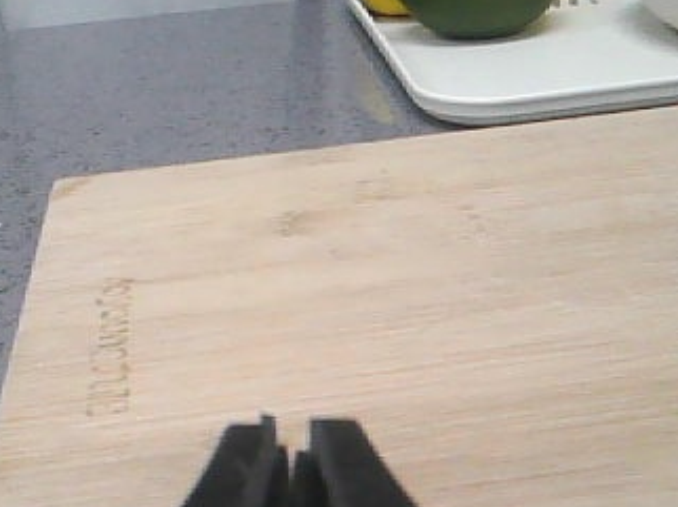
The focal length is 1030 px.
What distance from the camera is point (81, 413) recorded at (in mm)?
234

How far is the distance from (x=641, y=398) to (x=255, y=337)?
93mm

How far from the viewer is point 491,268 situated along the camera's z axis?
0.288 metres

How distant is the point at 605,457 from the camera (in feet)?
0.697

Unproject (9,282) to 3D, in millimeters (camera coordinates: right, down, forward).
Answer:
(-107, 10, 332)

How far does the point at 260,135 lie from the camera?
444 millimetres

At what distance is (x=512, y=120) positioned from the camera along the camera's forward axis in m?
0.430

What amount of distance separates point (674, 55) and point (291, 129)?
0.617ft

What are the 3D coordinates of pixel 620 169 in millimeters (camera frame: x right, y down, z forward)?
(92, -28, 346)

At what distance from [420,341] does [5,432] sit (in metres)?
0.100

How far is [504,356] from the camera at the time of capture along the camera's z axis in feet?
0.812

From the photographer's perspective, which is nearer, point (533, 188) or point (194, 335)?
point (194, 335)

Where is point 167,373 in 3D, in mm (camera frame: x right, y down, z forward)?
(-42, 29, 248)

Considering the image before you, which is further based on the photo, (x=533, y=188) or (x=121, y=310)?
(x=533, y=188)

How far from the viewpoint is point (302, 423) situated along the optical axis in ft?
0.745

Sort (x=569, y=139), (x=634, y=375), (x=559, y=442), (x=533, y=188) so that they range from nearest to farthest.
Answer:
(x=559, y=442) < (x=634, y=375) < (x=533, y=188) < (x=569, y=139)

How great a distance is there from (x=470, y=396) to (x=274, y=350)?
51mm

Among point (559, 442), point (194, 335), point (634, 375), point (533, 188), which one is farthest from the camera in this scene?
point (533, 188)

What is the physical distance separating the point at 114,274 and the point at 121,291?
11mm

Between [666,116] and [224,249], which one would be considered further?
[666,116]

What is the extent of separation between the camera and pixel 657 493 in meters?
0.202

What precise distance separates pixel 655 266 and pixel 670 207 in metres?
0.039

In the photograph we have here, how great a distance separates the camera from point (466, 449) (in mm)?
216
